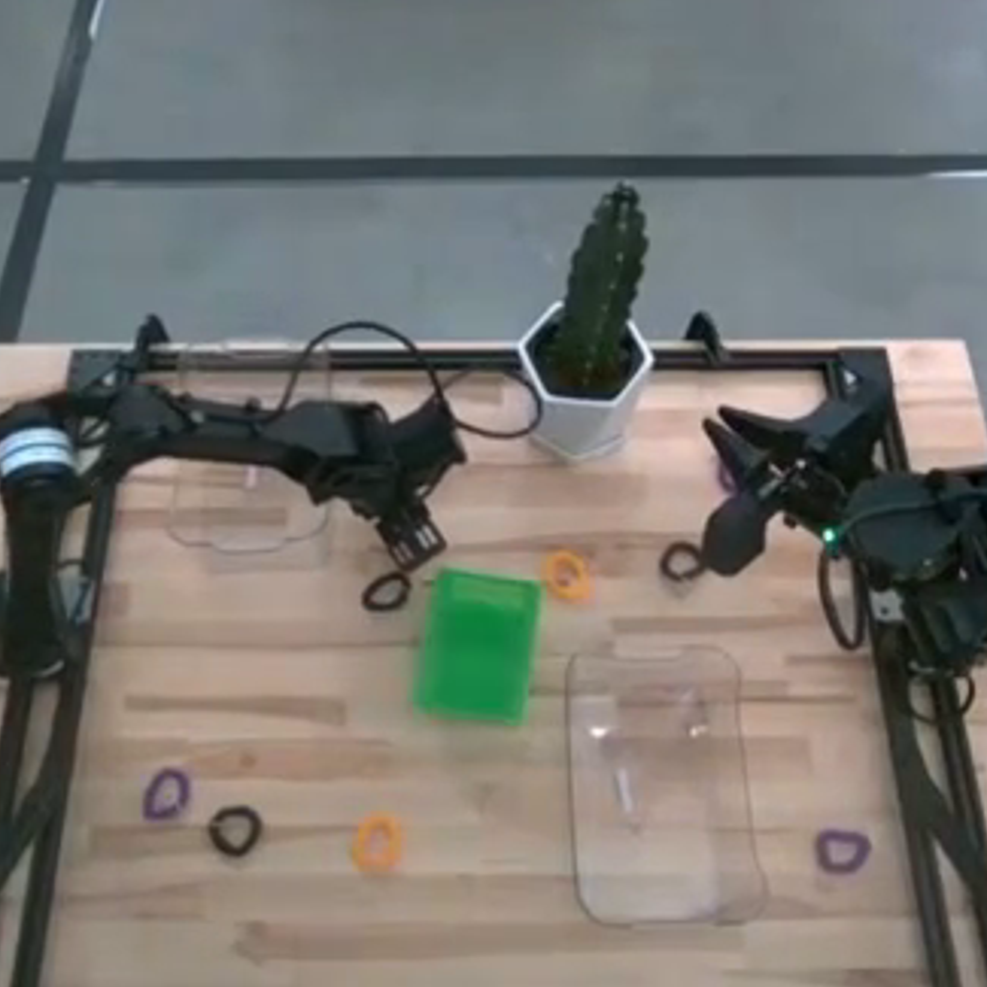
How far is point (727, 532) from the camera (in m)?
0.683
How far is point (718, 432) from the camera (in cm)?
75.8
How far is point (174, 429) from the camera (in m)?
0.746
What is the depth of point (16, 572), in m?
0.832
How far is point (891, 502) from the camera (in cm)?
60.4
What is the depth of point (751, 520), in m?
0.688
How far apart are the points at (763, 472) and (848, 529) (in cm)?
7.5
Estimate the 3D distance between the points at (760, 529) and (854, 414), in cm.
10.4
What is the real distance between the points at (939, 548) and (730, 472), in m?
0.197
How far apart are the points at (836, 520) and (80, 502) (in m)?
0.558
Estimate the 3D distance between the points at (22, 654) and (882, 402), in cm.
79.3
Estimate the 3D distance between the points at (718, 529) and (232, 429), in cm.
38.9
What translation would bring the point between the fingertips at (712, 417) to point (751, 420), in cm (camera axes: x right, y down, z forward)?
2.6, 0.4, -1.9
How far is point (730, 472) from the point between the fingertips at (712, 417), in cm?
4.9
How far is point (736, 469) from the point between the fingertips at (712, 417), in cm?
5.0
